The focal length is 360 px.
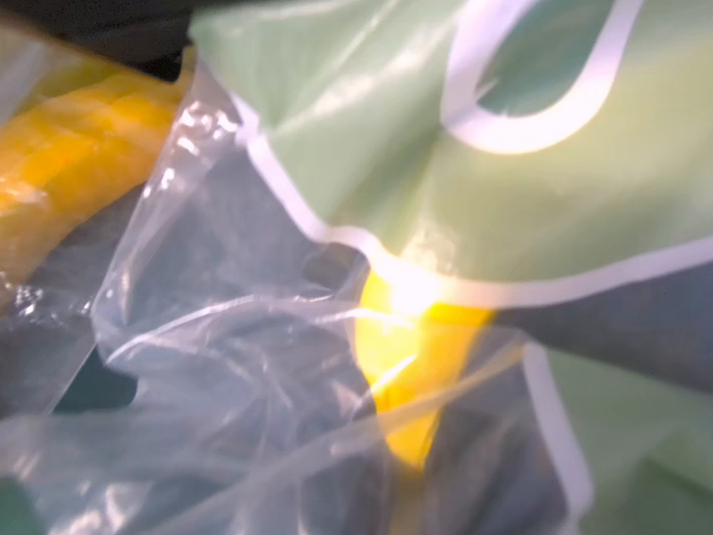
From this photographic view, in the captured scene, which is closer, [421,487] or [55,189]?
[421,487]

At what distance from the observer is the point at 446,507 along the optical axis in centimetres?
6.8

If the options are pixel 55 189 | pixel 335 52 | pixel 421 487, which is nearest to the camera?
pixel 335 52

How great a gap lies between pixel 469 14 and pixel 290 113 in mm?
37

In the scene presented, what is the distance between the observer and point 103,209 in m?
0.167

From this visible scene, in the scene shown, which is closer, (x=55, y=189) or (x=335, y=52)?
(x=335, y=52)

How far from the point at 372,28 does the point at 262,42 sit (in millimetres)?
20

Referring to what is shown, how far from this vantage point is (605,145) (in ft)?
0.242

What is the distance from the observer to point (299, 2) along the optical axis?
62mm

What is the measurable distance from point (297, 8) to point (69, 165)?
0.146 metres

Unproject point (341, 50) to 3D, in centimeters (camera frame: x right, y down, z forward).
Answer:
(-0.2, -3.7, 6.5)

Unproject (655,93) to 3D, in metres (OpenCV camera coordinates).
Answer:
(0.064, -0.035, 0.068)

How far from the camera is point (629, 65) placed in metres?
0.067

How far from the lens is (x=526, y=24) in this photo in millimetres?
62

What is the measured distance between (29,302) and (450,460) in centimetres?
16.6

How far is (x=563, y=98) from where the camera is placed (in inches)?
2.81

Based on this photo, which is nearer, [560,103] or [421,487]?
[560,103]

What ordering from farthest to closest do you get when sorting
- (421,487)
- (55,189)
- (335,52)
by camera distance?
1. (55,189)
2. (421,487)
3. (335,52)

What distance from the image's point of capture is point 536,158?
0.077 m

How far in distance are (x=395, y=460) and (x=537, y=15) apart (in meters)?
0.109

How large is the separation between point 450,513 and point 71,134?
19.5 centimetres

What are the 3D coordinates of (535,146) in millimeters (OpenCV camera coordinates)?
(41, -26, 76)

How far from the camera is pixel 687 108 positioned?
2.68 inches
